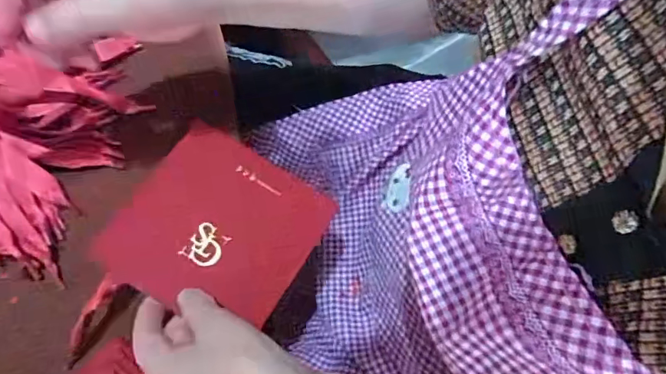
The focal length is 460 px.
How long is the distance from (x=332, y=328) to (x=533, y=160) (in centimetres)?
26.5

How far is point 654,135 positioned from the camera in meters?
0.175

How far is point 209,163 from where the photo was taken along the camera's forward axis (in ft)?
1.238

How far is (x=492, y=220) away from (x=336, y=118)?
0.237 metres

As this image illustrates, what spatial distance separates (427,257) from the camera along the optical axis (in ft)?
0.797

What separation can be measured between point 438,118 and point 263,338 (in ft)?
0.568

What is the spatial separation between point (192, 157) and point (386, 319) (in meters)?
0.211

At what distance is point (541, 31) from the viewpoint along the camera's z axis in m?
0.212

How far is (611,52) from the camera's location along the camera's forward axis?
187 mm

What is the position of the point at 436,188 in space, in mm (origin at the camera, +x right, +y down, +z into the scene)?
(51, 1, 230)

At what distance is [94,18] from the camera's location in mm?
268

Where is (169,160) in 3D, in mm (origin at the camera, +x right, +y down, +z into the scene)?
(-134, -22, 378)

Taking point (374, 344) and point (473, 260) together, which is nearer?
point (473, 260)

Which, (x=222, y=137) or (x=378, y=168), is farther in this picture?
(x=378, y=168)

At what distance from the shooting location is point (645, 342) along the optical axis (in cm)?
16.8

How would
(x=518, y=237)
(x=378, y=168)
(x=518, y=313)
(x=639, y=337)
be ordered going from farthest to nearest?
(x=378, y=168) → (x=518, y=237) → (x=518, y=313) → (x=639, y=337)

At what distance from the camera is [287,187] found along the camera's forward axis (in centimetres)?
38.1

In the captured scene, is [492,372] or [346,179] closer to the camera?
[492,372]

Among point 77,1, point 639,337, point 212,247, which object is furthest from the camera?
point 212,247

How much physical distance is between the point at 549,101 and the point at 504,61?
31 millimetres

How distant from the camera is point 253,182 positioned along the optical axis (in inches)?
14.85

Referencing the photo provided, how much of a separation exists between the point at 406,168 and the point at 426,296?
173 millimetres

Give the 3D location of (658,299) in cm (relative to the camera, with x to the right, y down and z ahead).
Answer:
(12.1, 4.2, 17.1)
